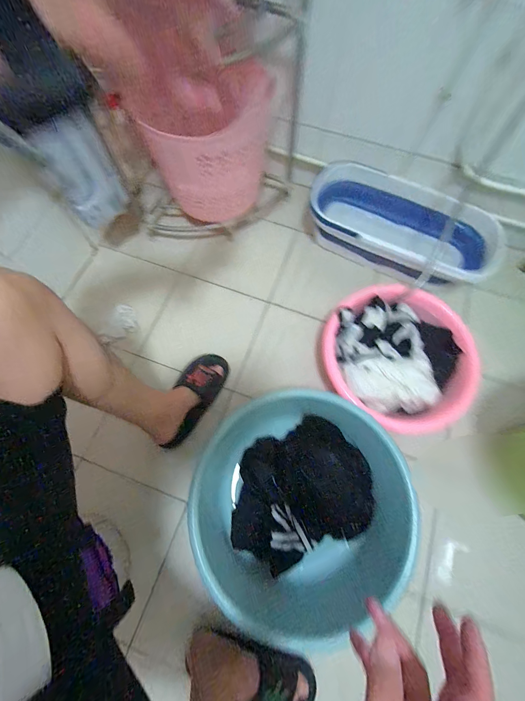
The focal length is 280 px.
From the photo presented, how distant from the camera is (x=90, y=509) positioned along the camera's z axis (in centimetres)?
68.7

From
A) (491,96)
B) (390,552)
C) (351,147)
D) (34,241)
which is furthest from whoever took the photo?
(351,147)

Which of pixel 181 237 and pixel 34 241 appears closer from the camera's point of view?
pixel 34 241

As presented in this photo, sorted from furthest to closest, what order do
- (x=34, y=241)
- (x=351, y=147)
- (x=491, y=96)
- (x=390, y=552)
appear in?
1. (x=351, y=147)
2. (x=34, y=241)
3. (x=491, y=96)
4. (x=390, y=552)

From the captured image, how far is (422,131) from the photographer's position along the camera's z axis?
78.2 centimetres

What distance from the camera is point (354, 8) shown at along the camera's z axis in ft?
2.041

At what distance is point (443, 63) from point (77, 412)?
1213mm

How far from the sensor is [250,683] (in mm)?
551

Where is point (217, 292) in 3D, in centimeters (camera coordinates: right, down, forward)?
(-14.3, -18.4, 89.7)

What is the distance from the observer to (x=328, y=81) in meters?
0.762

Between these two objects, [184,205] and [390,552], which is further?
[184,205]

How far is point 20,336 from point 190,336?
0.510 m

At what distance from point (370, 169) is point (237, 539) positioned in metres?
1.111

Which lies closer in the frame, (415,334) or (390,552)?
(390,552)

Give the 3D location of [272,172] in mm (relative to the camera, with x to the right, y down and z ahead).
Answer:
(33, -608, 968)

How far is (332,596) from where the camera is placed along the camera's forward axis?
1.862 ft

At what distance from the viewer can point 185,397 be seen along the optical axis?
69.1cm

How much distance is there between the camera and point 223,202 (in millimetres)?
807

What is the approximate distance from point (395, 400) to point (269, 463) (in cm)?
36.2

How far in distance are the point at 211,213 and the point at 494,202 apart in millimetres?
867

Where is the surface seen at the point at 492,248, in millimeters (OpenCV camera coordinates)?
(660, -293, 815)

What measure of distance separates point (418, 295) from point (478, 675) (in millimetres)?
699

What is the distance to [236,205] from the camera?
0.828 metres
